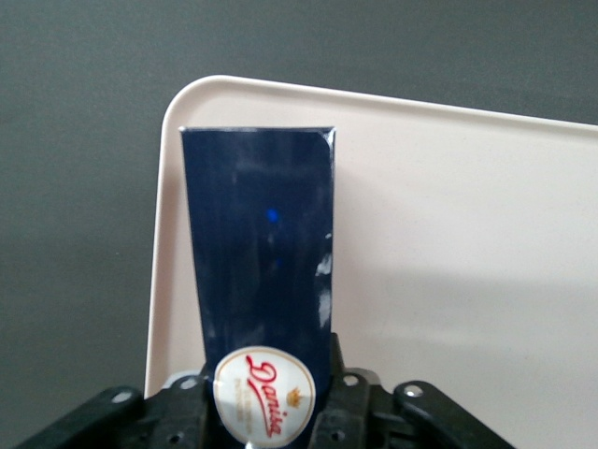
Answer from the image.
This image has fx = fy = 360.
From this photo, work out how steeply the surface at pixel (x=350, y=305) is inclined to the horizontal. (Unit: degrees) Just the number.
1
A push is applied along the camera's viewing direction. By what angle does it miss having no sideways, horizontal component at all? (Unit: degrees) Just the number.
7
